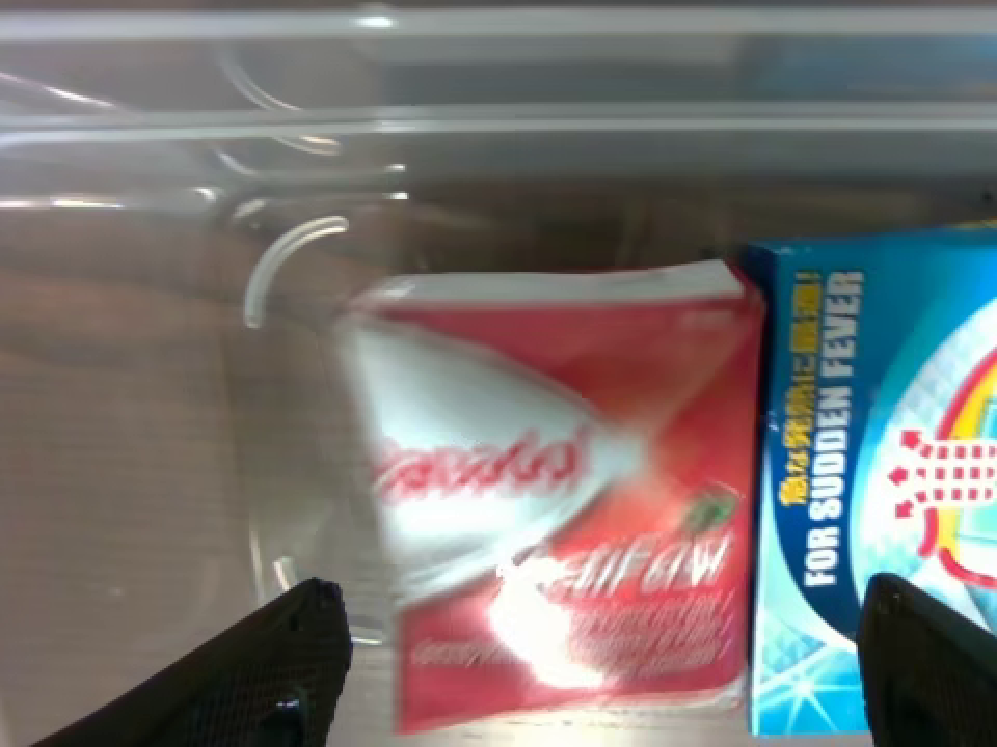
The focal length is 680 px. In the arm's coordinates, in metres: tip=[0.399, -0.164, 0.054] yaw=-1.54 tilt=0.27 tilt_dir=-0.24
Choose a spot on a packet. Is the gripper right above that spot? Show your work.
Packet: pixel (555, 386)
Going straight down, the gripper lands at: (570, 535)
Error right in the image ~ -0.002 m
Error up in the image ~ 0.027 m
Image right, in the arm's axes = (cos(yaw), sin(yaw)) = (cos(-1.54), sin(-1.54)) = (0.031, -1.000)
Image up, in the arm's axes = (-sin(yaw), cos(yaw)) = (1.000, 0.031)
Move = error right * image right + error up * image up = -0.002 * (0.031, -1.000) + 0.027 * (1.000, 0.031) = (0.027, 0.003) m
Goal = tip + move = (0.399, -0.164) + (0.027, 0.003) = (0.426, -0.161) m
Distance to move = sqrt(0.027**2 + 0.003**2) = 0.027 m
Lined up (within 0.02 m)? 0.027 >= 0.02, so no
